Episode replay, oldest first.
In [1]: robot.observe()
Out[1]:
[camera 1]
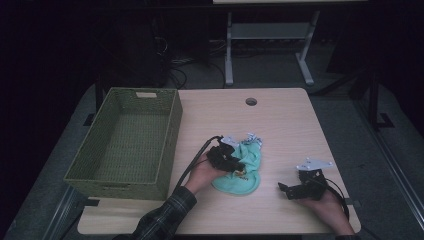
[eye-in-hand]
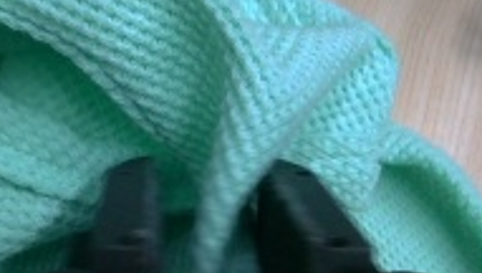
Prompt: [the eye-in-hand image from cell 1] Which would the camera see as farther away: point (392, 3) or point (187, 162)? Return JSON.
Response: {"value": "point (392, 3)"}

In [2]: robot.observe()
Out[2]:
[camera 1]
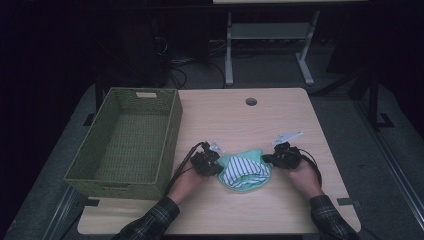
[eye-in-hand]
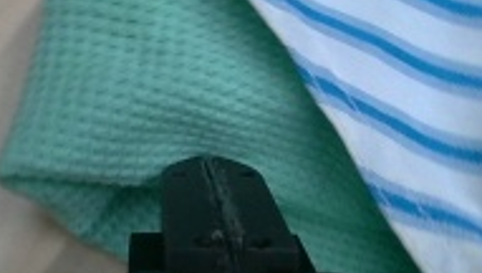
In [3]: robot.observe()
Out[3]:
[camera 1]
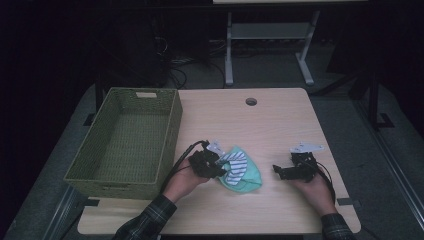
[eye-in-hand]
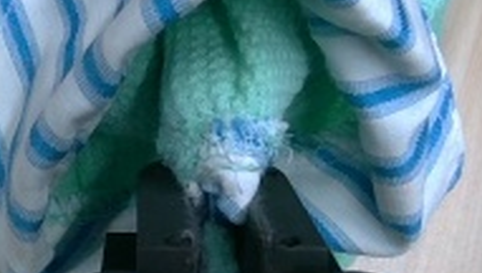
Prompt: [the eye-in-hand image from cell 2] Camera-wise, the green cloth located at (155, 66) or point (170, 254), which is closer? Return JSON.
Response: {"value": "point (170, 254)"}

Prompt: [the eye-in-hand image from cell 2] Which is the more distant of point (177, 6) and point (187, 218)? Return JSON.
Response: {"value": "point (177, 6)"}

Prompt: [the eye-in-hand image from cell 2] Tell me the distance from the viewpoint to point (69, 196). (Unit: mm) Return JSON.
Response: {"value_mm": 91}

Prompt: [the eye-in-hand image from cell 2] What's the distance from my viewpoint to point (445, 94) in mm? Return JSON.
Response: {"value_mm": 133}

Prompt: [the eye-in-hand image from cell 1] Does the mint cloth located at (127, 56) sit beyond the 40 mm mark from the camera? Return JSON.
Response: {"value": true}

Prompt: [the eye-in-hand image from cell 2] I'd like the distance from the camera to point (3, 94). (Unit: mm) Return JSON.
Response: {"value_mm": 114}

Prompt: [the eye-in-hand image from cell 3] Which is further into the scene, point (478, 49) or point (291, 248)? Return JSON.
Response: {"value": "point (478, 49)"}

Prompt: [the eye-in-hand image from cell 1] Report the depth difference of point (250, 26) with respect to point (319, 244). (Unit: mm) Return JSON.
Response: {"value_mm": 27}

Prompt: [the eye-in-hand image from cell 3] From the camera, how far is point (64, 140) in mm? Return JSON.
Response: {"value_mm": 84}

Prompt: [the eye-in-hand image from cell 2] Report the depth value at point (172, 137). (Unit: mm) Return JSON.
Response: {"value_mm": 94}

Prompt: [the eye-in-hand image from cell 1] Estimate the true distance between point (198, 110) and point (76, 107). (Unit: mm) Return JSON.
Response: {"value_mm": 22}

